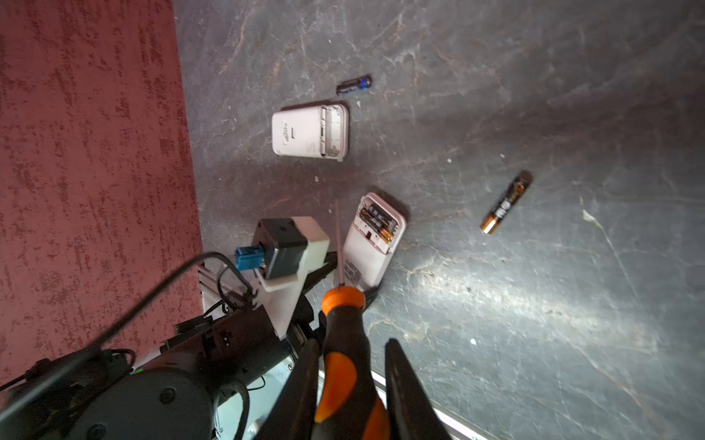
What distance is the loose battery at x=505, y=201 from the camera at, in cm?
Approx. 17.7 cm

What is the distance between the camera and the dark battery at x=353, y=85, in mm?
Approx. 252 mm

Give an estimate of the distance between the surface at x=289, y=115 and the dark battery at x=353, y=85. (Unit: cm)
Approx. 10.2 cm

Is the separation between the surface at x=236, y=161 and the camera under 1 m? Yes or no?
Yes

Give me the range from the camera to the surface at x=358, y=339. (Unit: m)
Approx. 0.086 m

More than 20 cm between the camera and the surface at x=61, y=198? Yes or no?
Yes

